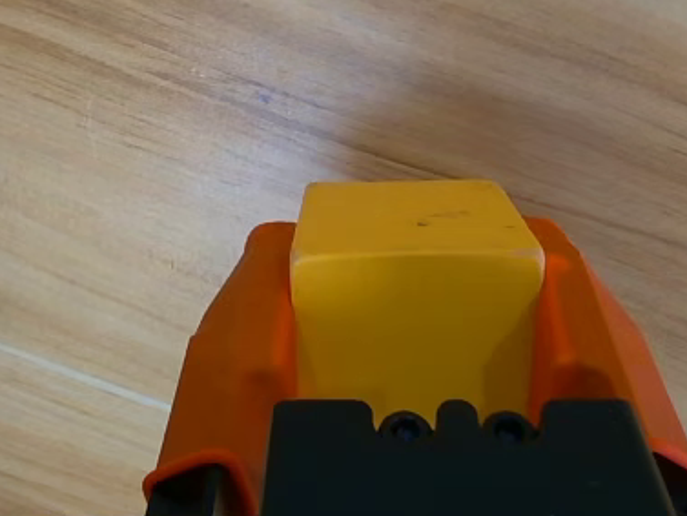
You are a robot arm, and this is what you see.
Is the yellow cube at (x=416, y=281) less than 6 centimeters from the camera? No.
Ranking point (x=398, y=350) and point (x=225, y=442) by distance from the camera, which comes out farther? Point (x=398, y=350).
What's the distance from my viewpoint to point (x=418, y=285)? Give it in cm. A rough figure will do. 12 centimeters.
How far would I have to move to get from point (x=321, y=505) to the yellow cube at (x=416, y=281) in a straight line? Give it in cm. A rough figure will do. 5 centimeters.
For point (x=164, y=163) and point (x=321, y=505), which is farther from the camera? Point (x=164, y=163).
Distance of point (x=192, y=259) from the lens? Give it in cm. A rough figure will do. 21 centimeters.
I want to know how far point (x=225, y=442) is from point (x=398, y=350). Give it in cm. A rough figure will do. 4 centimeters.
How far into the scene is point (x=452, y=75), counting from the camera? Give it in cm. A rough figure will do. 18 centimeters.
